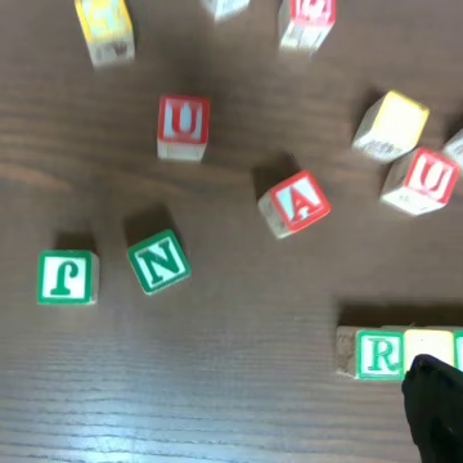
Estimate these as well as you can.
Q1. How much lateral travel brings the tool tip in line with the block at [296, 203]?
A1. It's 6.2cm right.

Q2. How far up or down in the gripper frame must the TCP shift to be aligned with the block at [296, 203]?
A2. Move the gripper 2.4cm down.

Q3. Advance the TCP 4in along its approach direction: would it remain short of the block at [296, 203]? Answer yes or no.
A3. yes

